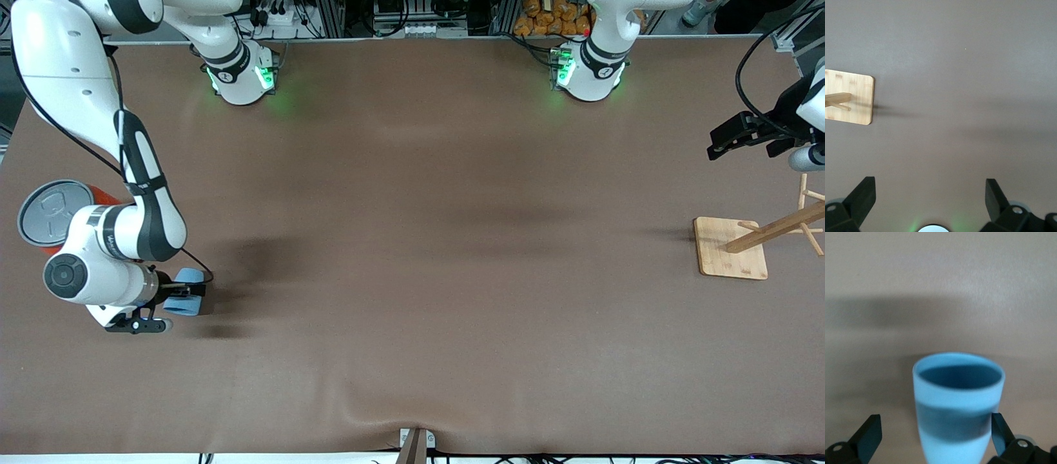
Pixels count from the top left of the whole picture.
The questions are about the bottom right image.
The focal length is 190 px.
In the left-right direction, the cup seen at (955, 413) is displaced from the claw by 1.6 centimetres to the right.
